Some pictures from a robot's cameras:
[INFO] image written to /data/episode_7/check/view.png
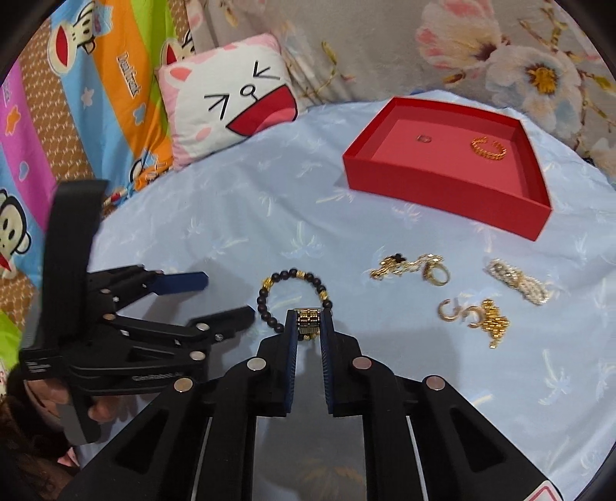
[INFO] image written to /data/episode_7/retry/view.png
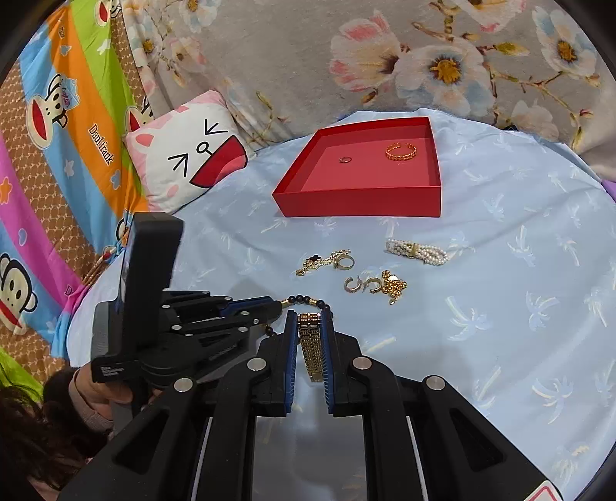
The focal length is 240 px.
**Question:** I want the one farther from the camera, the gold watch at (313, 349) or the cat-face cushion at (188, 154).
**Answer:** the cat-face cushion

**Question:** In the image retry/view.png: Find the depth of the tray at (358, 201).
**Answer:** 30.3 centimeters

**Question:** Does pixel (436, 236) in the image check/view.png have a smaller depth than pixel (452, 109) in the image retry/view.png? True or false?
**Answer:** true

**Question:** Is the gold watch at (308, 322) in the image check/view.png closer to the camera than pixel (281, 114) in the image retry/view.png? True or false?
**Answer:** true

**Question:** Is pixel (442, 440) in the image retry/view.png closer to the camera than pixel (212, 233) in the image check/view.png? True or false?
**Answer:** true

